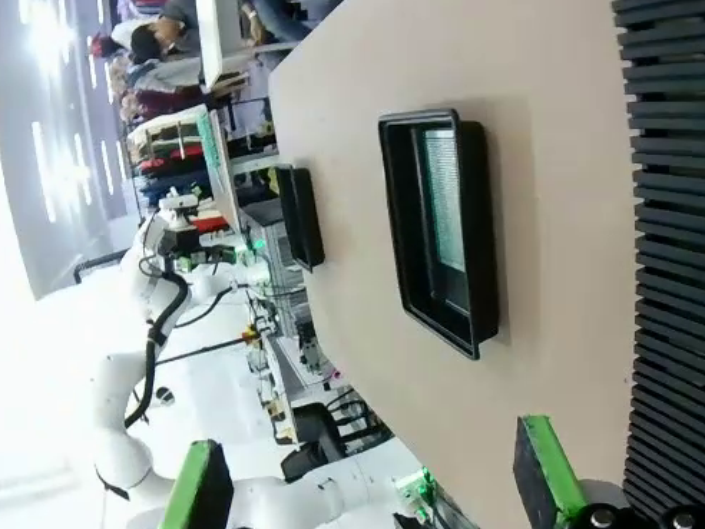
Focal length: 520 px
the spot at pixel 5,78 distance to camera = 12.7 ft
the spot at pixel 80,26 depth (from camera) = 20.8 ft
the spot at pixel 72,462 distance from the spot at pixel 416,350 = 15.9 ft
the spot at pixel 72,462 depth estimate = 13.7 ft
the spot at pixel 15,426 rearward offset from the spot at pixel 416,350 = 11.0 ft
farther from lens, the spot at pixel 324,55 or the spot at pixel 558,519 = the spot at pixel 324,55
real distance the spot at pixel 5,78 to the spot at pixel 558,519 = 17.6 ft
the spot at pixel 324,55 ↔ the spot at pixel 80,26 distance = 25.2 ft
